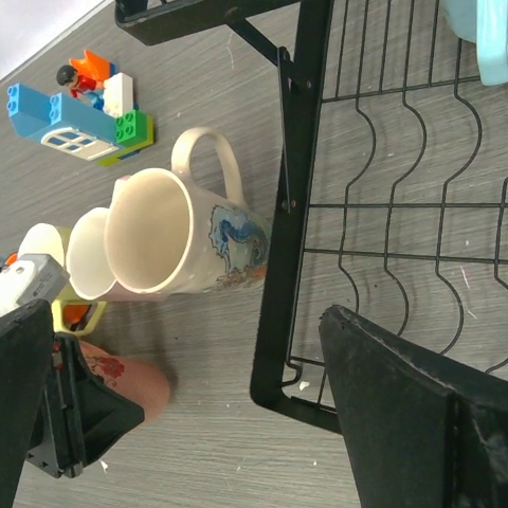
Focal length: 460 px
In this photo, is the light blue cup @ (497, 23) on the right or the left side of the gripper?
Right

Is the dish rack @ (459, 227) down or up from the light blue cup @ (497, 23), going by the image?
Down

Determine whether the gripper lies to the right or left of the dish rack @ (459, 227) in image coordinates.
Left

